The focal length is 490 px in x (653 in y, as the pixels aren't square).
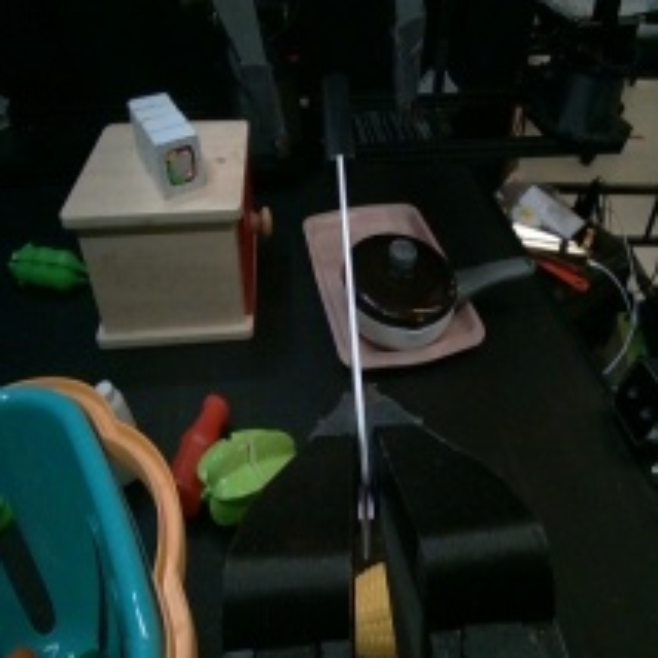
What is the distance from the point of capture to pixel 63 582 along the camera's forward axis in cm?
29.4

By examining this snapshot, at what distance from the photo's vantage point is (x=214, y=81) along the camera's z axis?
0.831 meters

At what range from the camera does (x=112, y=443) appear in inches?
11.02

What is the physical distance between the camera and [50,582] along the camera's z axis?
0.965 ft

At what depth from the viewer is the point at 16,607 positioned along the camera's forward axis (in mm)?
291

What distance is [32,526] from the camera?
28.2cm

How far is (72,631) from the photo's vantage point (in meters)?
0.301
